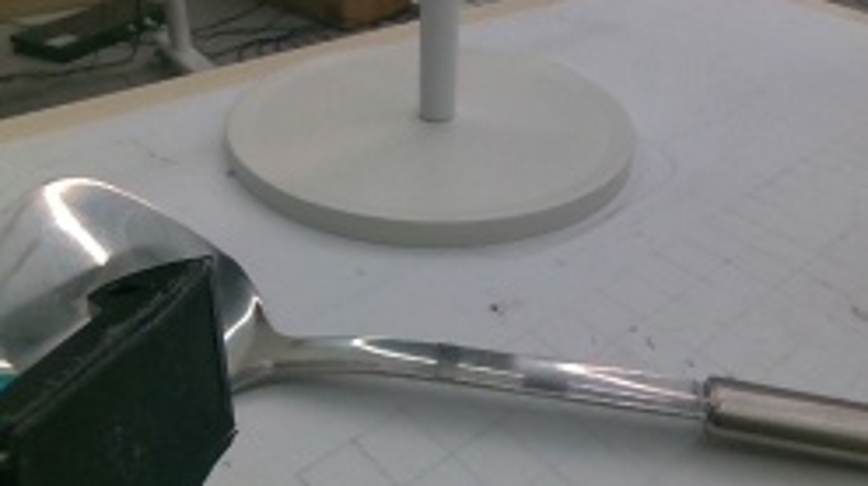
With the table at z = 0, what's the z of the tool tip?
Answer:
Around 11.5 cm.
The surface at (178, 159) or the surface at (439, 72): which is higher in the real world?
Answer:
The surface at (439, 72).
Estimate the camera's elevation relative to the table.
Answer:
Around 18.6 cm.
